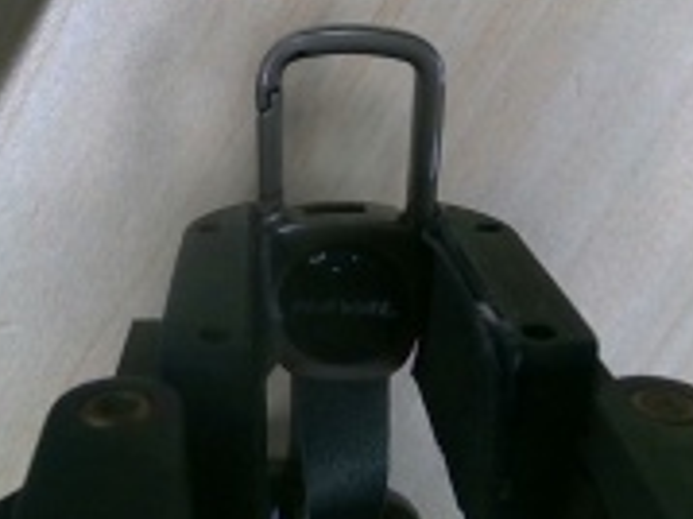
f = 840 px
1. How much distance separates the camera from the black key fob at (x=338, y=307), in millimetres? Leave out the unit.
92
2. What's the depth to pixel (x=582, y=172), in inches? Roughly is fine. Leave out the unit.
5
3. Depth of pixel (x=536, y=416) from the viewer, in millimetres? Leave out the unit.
76
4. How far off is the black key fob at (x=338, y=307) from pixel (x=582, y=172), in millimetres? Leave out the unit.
55
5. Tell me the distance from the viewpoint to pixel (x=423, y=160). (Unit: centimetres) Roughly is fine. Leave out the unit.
9
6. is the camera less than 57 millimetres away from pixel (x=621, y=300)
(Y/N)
N
